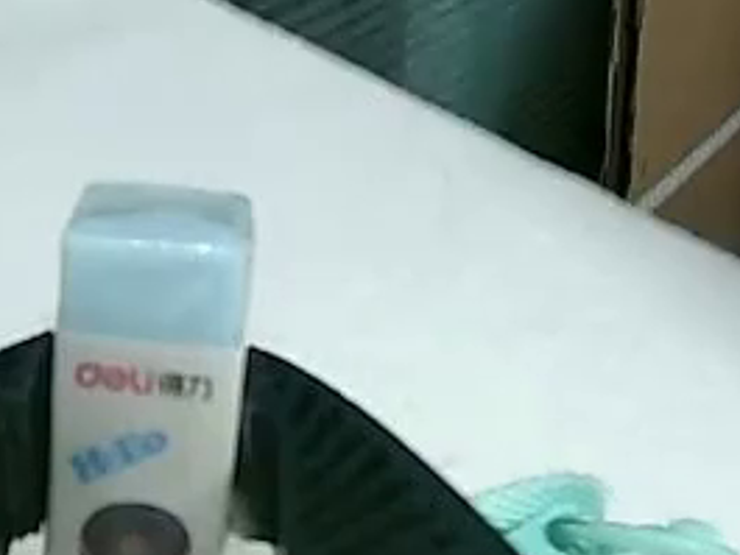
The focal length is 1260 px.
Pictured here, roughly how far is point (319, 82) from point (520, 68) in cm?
62.0

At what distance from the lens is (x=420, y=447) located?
1.599 ft

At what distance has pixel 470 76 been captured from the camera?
3.974ft

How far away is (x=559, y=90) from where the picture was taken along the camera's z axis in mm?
1325

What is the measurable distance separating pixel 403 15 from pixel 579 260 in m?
0.56

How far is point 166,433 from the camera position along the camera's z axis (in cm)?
12.7

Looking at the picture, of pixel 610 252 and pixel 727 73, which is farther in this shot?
pixel 727 73

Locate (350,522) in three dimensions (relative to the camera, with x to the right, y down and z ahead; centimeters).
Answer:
(-0.2, 2.0, 10.8)

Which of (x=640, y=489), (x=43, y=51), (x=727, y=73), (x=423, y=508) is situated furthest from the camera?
(x=727, y=73)

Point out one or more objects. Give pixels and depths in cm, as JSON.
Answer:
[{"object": "eraser", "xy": [157, 313], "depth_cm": 12.3}]

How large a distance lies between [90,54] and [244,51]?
3.39 inches

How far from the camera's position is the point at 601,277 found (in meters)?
0.57

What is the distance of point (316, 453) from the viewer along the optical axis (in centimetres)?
11.8

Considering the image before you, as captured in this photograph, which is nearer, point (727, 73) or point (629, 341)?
point (629, 341)

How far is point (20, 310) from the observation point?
1.713ft

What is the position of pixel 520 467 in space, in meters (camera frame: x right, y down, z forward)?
(0.054, 0.069, 0.485)

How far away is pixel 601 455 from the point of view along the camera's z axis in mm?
494

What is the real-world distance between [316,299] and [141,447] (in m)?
0.42
